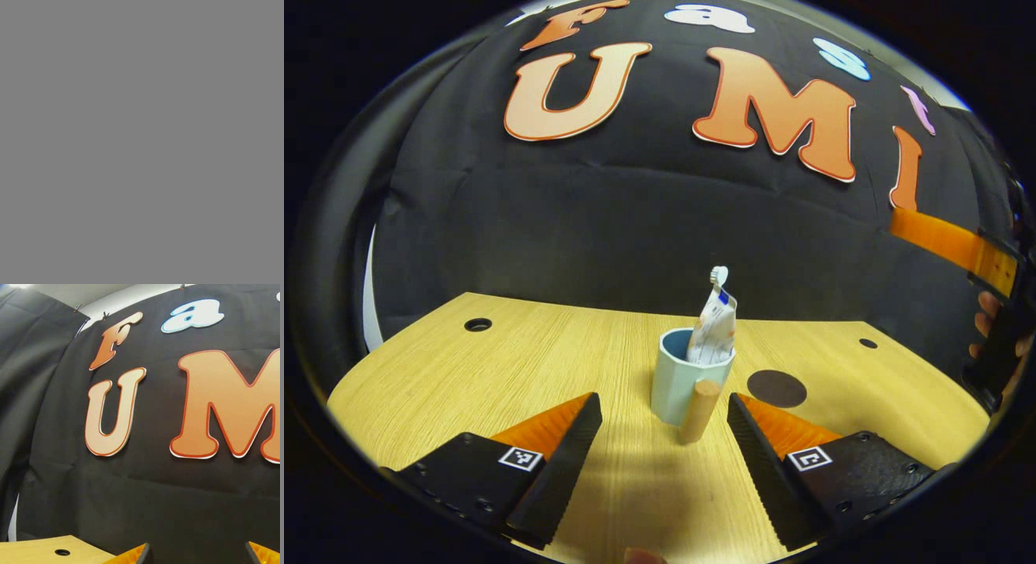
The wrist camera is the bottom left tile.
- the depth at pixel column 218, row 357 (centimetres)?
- The camera is 45.0 centimetres from pixel column 218, row 357.
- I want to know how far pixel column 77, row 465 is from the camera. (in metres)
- Depth: 0.729 metres.
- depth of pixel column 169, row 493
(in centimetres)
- Its depth is about 44.3 centimetres.
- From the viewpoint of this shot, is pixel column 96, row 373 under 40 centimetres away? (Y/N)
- N
